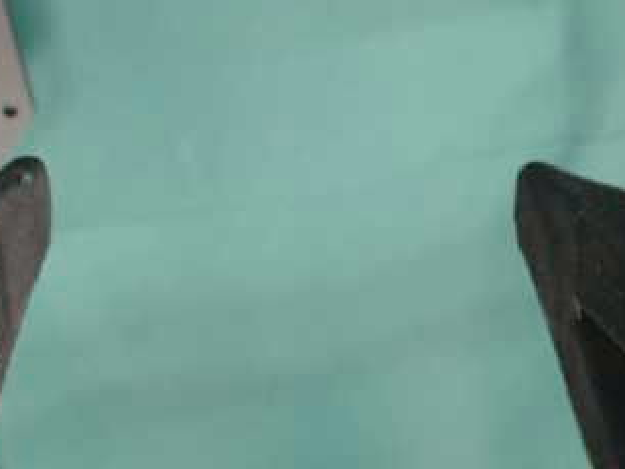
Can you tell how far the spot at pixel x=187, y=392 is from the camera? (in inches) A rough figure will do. ~20 in
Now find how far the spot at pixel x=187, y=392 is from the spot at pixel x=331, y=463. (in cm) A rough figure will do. ~7 cm
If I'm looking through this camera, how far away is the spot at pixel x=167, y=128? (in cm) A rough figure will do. ~44 cm
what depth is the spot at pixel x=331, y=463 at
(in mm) ~534 mm
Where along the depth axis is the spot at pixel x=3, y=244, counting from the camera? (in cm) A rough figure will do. ~15 cm
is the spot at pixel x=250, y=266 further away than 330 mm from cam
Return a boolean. True
